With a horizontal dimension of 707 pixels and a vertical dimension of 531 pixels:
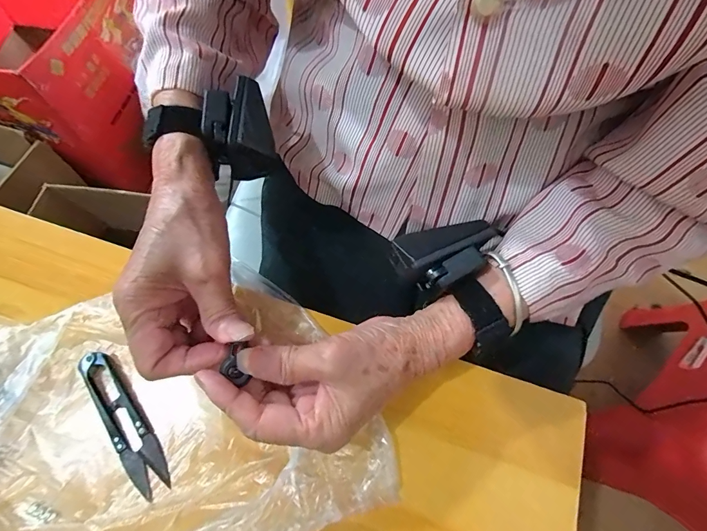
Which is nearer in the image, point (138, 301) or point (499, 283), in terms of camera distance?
point (138, 301)

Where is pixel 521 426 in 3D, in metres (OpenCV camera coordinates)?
(0.114, 0.109, 0.249)

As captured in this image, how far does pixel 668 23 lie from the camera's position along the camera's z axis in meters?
0.143

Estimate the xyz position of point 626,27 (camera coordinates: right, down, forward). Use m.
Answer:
(0.112, -0.098, 0.150)

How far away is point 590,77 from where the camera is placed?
0.541 ft

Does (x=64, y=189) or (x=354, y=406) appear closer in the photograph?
(x=354, y=406)

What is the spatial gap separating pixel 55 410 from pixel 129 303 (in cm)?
12.5

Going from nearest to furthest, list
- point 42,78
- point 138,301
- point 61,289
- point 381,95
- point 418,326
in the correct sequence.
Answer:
1. point 138,301
2. point 418,326
3. point 381,95
4. point 61,289
5. point 42,78

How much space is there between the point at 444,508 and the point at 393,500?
34 mm

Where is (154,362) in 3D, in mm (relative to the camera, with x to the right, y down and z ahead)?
(-108, 53, 198)

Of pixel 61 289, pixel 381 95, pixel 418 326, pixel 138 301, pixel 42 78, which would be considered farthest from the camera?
pixel 42 78

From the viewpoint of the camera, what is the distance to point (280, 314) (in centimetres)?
27.3

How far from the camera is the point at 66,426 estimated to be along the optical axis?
0.792 ft

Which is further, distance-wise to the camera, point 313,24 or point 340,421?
point 313,24

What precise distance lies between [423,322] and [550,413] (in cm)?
11.8

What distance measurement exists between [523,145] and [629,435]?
46.7 cm

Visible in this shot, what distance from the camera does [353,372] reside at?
0.656 ft

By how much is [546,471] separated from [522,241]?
0.150 m

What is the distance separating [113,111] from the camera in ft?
2.458

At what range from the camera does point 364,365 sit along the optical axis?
201mm

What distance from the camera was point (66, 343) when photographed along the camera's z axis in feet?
0.855

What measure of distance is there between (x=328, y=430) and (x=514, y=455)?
5.21 inches

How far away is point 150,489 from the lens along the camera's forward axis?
0.756 feet
